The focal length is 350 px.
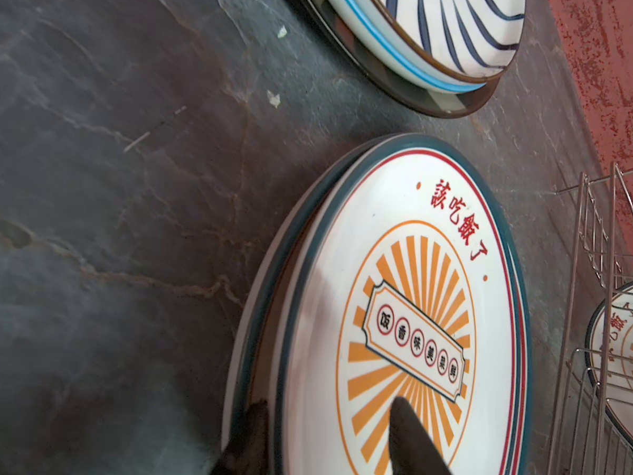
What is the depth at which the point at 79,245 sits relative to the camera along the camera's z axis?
0.338ft

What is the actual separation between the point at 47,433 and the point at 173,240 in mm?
56

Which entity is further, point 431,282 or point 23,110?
point 431,282

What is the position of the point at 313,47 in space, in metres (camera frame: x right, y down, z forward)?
(-0.001, -0.081, 0.159)

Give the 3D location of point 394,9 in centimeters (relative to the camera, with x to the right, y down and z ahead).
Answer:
(3.5, -9.4, 15.1)

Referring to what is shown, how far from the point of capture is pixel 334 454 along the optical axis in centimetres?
12.5

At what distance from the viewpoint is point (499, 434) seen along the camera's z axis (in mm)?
198

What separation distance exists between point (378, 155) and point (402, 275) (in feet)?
0.178

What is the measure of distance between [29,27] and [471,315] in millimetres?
213

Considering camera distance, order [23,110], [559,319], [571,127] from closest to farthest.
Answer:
[23,110] → [559,319] → [571,127]

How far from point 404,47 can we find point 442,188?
2.54 inches

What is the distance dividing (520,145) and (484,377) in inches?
7.90

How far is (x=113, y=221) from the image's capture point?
0.108 metres

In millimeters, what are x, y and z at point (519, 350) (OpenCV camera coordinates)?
(123, 63, 214)

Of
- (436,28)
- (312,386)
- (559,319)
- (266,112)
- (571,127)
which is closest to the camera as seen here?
(312,386)

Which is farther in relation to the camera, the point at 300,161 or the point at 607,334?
the point at 607,334

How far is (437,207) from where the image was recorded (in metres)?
0.174

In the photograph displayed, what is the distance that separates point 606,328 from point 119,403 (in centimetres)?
31.4

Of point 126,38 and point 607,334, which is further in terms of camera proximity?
point 607,334

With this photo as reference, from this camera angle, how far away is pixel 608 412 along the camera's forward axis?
303 millimetres

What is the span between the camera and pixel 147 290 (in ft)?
0.372

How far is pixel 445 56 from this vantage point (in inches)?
6.82

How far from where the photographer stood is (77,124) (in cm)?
10.3
